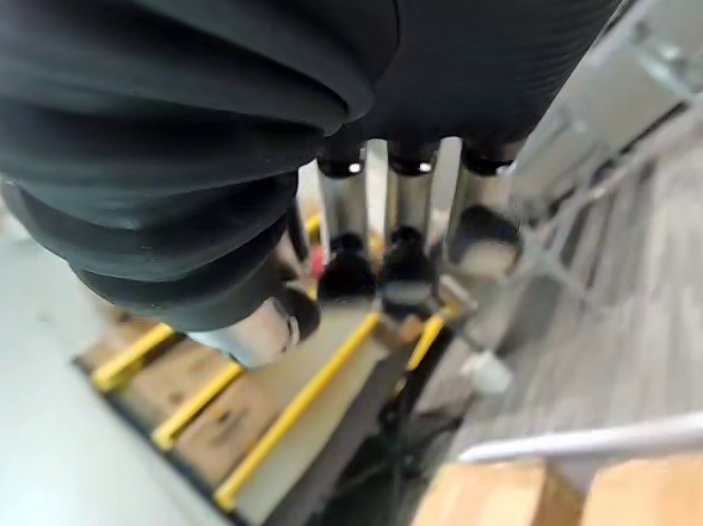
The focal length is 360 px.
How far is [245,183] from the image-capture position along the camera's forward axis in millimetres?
70

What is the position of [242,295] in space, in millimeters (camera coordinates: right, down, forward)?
(-28, 8, 92)

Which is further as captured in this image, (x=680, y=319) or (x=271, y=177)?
(x=680, y=319)

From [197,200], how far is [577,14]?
0.068 meters

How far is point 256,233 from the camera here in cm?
7.5

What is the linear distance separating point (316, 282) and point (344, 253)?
0.013 m

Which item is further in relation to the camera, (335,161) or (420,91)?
(335,161)

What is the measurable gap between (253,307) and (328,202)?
0.129ft

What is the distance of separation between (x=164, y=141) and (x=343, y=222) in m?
0.070

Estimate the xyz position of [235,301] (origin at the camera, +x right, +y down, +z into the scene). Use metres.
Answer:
(-0.029, 0.010, 0.091)

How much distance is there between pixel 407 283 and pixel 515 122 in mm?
58

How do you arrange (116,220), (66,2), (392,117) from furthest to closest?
(392,117), (116,220), (66,2)

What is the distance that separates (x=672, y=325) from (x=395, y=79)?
1169mm

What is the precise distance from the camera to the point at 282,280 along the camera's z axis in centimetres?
11.0

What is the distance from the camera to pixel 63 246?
63 millimetres

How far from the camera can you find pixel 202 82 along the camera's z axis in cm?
4.7

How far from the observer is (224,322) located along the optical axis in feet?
0.314

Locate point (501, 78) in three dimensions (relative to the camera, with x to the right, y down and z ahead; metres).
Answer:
(0.029, -0.035, 0.070)

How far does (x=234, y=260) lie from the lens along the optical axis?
0.079 m

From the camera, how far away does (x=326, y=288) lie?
115mm

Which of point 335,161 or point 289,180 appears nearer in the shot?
point 289,180

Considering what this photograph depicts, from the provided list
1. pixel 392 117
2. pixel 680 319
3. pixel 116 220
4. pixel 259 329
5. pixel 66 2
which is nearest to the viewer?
pixel 66 2

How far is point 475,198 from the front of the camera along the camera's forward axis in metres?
0.103
